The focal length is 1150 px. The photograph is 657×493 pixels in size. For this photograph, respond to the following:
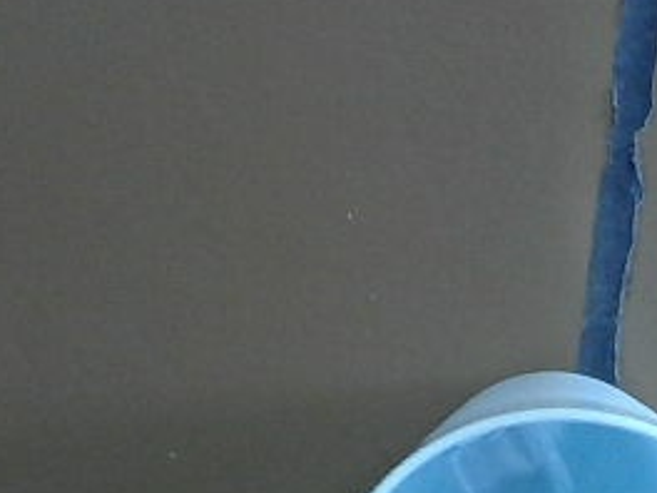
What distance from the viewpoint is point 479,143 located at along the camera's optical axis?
0.834 ft

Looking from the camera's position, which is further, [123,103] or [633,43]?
[123,103]

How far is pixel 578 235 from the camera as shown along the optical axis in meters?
0.252

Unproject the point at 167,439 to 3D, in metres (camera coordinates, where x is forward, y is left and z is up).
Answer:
(0.272, 0.037, -0.045)

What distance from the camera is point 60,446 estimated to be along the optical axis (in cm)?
27.7

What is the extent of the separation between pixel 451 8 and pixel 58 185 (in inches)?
3.90

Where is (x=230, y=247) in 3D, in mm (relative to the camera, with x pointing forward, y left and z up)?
(266, 22, 0)

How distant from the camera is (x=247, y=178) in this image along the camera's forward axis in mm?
264

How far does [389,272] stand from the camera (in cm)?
26.0

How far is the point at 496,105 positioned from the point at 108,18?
0.090 meters

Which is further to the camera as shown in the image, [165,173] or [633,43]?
[165,173]

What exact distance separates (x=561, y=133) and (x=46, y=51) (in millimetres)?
119

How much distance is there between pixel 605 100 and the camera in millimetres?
249

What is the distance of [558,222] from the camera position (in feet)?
0.829

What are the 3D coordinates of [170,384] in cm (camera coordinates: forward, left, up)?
(27.1, 3.6, -3.2)

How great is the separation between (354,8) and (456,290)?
6.7 centimetres

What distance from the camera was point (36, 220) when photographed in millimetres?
273

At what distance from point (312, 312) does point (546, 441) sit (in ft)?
0.197

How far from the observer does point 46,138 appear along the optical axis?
27.1 centimetres

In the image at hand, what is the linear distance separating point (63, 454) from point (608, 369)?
12.8 centimetres
